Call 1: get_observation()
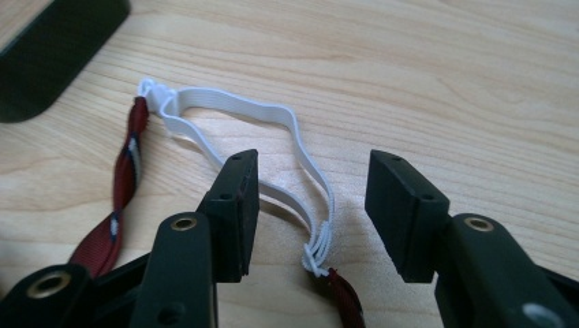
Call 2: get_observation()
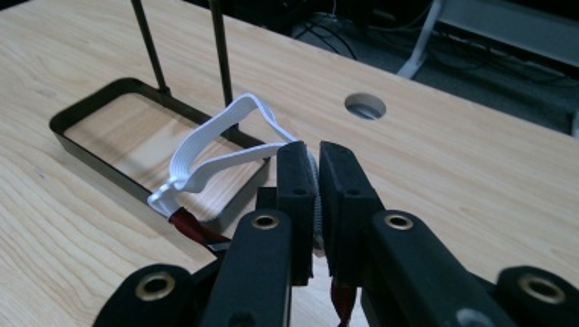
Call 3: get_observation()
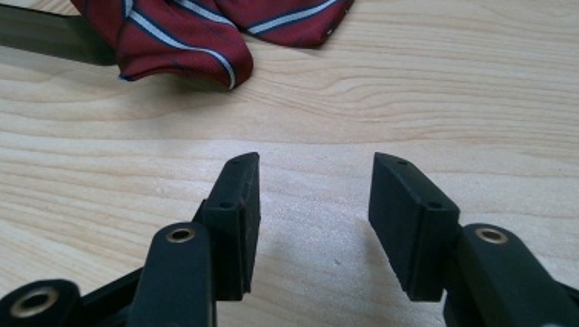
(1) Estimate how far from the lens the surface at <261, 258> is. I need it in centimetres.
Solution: 11.6 centimetres
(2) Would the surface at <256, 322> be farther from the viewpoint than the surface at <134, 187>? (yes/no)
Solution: no
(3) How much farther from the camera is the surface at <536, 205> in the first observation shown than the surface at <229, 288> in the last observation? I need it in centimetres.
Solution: 4.5 centimetres
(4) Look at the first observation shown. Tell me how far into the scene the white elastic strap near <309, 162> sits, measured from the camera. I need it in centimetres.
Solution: 12.2 centimetres
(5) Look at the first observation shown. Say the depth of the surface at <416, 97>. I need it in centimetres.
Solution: 14.3 centimetres
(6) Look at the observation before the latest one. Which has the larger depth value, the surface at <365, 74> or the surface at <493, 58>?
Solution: the surface at <493, 58>
